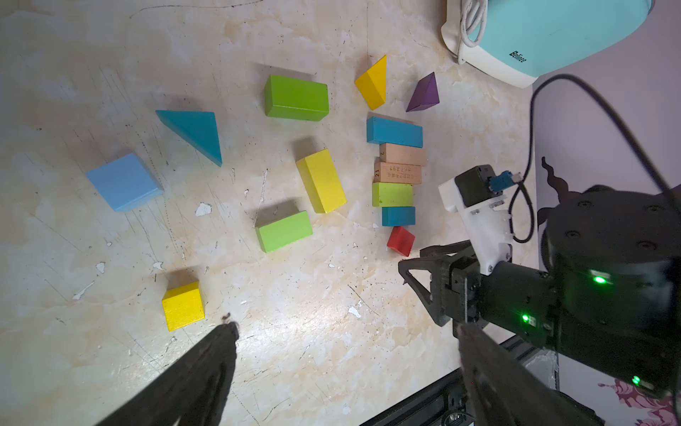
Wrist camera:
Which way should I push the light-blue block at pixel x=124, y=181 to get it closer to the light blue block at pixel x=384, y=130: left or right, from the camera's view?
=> right
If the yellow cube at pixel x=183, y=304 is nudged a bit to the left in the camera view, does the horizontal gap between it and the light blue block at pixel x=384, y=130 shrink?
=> no
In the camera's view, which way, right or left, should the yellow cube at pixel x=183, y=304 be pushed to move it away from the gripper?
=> left
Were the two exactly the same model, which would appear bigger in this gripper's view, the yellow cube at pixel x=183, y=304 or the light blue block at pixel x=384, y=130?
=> the yellow cube
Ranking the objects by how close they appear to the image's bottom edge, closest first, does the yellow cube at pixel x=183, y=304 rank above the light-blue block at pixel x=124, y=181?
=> yes
